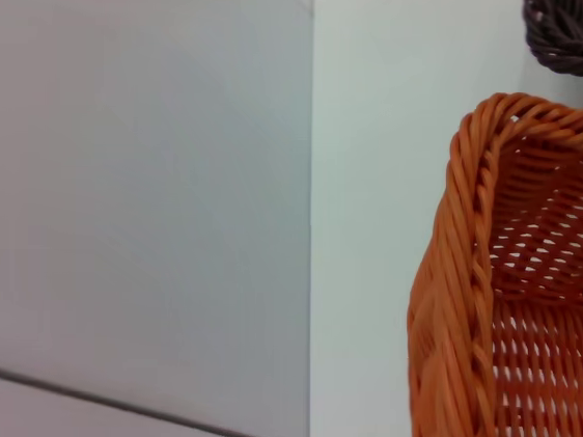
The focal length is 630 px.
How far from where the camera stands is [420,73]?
50.4 cm

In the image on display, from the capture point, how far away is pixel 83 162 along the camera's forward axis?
0.35 m

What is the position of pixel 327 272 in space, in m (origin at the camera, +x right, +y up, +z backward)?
(0.027, -0.041, -0.476)

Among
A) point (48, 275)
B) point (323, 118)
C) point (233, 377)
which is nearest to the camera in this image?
point (48, 275)

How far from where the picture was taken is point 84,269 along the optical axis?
326 mm

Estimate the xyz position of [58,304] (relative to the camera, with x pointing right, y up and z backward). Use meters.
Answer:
(-0.113, -0.042, -0.308)

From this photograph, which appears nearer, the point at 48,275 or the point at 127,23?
the point at 48,275

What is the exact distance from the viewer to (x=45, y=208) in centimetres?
31.8

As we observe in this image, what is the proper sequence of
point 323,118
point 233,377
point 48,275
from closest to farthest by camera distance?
point 48,275
point 233,377
point 323,118

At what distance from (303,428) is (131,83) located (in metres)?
0.25

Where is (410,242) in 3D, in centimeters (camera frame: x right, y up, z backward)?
(8.3, -1.7, -44.2)

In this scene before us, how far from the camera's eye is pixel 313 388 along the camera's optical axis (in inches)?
17.33

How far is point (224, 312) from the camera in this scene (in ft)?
1.31

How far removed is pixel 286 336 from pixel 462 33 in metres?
0.27

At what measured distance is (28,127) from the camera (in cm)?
32.5

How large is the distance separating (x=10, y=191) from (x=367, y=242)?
251 millimetres

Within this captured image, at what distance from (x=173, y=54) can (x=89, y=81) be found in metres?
0.09

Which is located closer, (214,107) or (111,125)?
(111,125)

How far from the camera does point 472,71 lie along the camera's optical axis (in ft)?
1.56

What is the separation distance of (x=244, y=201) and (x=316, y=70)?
19.7 centimetres

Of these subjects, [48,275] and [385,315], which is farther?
[385,315]

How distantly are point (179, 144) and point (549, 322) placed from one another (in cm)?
24.9

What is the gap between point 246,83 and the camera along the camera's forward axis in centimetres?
50.5
